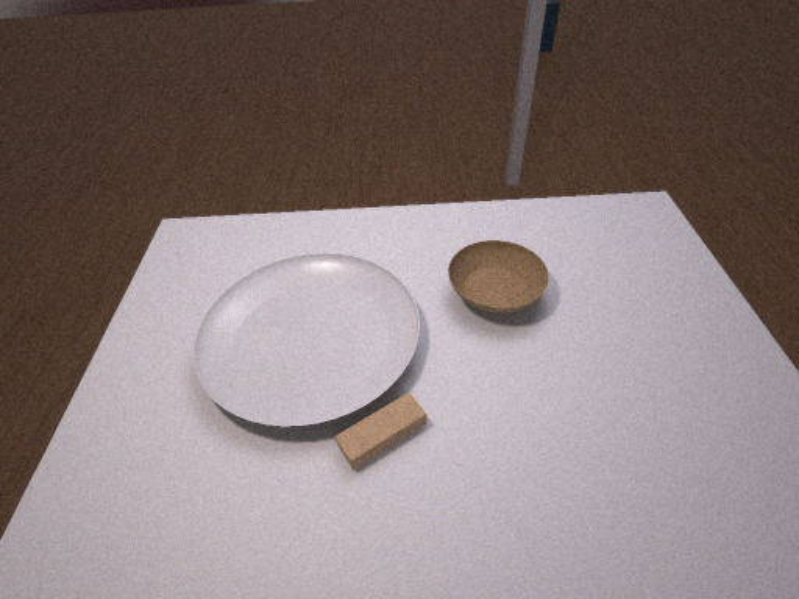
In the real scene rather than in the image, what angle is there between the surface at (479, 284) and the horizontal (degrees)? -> 0 degrees
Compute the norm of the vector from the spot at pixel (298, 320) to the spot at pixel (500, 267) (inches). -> 8.9 inches
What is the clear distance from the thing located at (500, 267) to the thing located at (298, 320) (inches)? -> 1.6 inches
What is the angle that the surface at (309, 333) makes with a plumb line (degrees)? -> 90 degrees
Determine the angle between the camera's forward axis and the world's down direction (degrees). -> 44 degrees
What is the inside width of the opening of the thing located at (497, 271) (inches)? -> 3.9 inches
